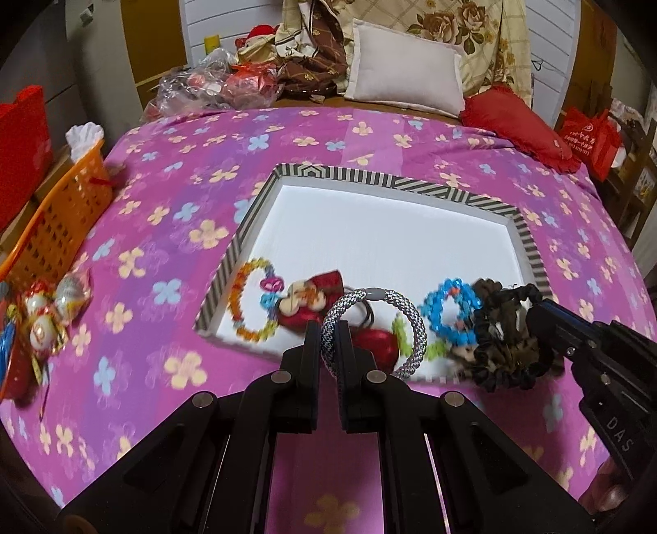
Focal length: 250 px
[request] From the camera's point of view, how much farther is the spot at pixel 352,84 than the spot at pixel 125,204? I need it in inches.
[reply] 12.5 inches
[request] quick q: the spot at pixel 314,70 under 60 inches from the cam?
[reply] Yes
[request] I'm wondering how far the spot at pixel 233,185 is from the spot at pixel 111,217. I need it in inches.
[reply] 9.3 inches
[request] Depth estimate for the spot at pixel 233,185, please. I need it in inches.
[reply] 13.3 inches
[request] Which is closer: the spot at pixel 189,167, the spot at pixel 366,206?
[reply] The spot at pixel 366,206
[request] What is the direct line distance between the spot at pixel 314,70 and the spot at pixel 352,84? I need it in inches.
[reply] 5.1 inches
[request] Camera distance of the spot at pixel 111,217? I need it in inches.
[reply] 12.3 inches
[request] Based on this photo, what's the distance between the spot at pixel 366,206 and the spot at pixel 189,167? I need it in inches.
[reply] 12.6 inches
